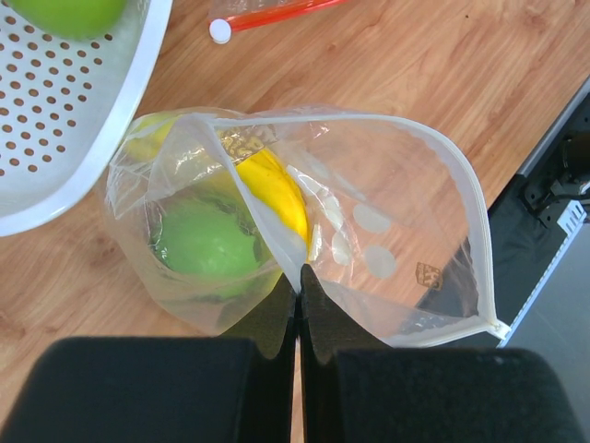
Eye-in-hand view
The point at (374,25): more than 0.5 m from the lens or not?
nope

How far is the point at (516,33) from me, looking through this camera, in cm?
43.7 cm

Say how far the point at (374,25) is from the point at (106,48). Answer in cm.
25.5 cm

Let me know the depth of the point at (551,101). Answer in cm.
46.3 cm

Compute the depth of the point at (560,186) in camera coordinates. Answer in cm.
45.7 cm

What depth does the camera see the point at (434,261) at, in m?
0.405 m

